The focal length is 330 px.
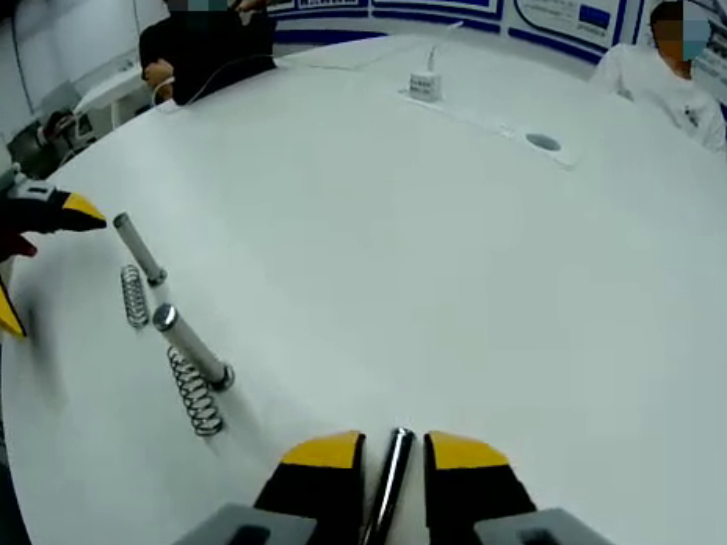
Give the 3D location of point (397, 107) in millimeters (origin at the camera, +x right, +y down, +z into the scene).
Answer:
(38, -207, 377)

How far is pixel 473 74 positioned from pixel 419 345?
1.822 feet

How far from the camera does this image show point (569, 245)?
203 millimetres

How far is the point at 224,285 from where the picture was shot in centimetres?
19.7

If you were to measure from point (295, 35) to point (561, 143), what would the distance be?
369.5cm

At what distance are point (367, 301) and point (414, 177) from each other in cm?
13.0

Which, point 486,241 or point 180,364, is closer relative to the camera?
point 180,364

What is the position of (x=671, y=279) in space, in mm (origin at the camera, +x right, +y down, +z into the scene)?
(237, 4, 174)

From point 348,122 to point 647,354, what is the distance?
0.355 metres

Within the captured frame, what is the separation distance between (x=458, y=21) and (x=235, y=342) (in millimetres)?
2424

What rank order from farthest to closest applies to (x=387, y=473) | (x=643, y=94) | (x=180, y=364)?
1. (x=643, y=94)
2. (x=180, y=364)
3. (x=387, y=473)

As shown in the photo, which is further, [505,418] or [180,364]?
[180,364]

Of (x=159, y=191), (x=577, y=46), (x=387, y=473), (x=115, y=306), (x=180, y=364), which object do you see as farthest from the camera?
(x=577, y=46)

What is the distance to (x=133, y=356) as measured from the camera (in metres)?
0.165

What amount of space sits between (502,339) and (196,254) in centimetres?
20.8

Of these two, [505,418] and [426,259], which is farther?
[426,259]

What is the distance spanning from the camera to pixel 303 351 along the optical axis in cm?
16.4

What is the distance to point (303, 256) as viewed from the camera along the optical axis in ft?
0.686

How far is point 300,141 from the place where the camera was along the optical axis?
1.056 feet

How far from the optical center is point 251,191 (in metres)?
0.265

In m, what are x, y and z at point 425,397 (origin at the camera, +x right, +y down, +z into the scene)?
(0.028, 0.058, 0.143)

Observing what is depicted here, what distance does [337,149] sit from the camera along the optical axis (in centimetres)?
30.4

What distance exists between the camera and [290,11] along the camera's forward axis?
271.7 centimetres
